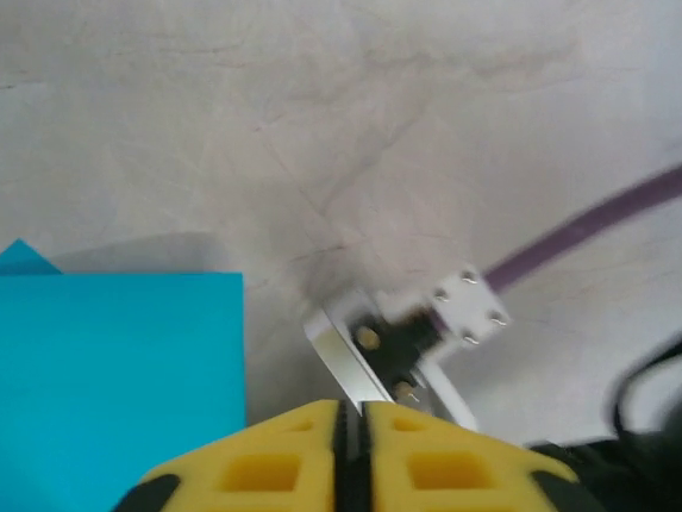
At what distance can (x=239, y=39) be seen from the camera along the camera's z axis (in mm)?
172

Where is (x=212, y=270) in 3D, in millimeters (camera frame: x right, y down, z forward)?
(-47, 5, 171)

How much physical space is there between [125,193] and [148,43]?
51mm

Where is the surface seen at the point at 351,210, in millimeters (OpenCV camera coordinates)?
(5, -20, 199)

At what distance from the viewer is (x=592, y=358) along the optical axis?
29.2 cm

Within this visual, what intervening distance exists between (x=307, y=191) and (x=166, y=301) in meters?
0.068

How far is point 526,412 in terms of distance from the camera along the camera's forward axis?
26.2 cm

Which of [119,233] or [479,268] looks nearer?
[119,233]

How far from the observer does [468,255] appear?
0.770 feet

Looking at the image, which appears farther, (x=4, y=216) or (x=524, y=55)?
(x=524, y=55)

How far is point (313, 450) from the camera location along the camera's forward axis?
0.070 metres

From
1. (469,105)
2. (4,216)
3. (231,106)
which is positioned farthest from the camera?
(469,105)

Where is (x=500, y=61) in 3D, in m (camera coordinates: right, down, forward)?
(0.084, -0.102, 0.240)

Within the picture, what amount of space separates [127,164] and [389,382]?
110 millimetres

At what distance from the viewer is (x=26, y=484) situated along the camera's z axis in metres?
0.146

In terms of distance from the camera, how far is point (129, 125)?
15.5 cm

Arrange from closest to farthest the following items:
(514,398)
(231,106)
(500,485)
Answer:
(500,485) < (231,106) < (514,398)

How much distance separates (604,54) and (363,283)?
0.737 ft

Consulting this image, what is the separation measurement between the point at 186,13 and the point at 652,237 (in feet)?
1.073

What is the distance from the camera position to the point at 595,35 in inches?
11.08

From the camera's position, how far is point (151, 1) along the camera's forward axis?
156 millimetres

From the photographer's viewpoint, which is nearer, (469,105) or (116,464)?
(116,464)

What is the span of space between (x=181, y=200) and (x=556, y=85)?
8.69 inches
